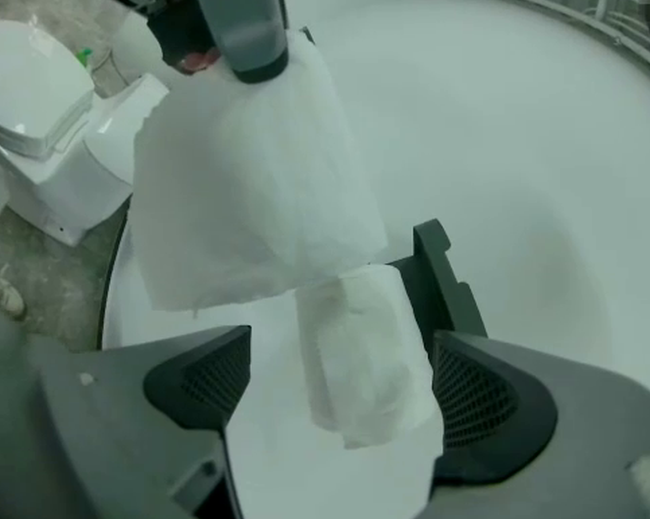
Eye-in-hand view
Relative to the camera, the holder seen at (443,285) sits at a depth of 13.1 centimeters.
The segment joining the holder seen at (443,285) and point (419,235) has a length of 4.5 centimeters.
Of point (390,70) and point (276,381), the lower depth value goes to point (276,381).
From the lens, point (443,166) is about 24.7 centimeters away.
